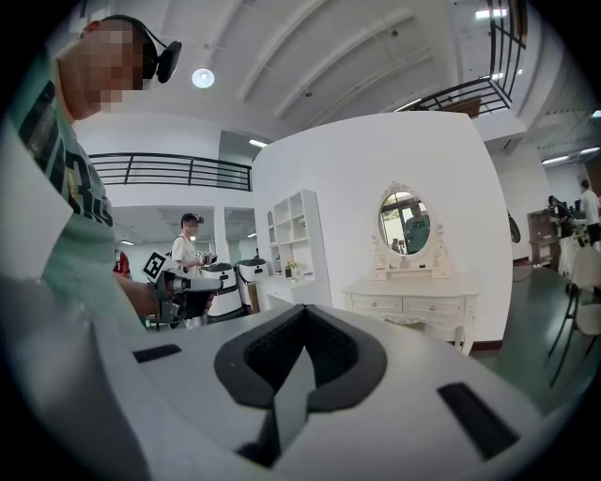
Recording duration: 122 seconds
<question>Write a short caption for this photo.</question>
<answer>Gripper view of a bright white showroom</answer>
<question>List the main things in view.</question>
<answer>Gripper, people, mirror, dressing table, shelves, railings, chairs</answer>
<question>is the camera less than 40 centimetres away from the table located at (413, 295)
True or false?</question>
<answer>false</answer>
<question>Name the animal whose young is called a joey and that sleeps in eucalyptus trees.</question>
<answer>Koala</answer>
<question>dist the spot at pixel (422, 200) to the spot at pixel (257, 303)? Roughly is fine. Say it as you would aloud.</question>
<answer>two hundred fifty-five centimetres</answer>
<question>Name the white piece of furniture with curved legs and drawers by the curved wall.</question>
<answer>A dressing table</answer>
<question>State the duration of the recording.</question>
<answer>The recording lasts 122 seconds.</answer>
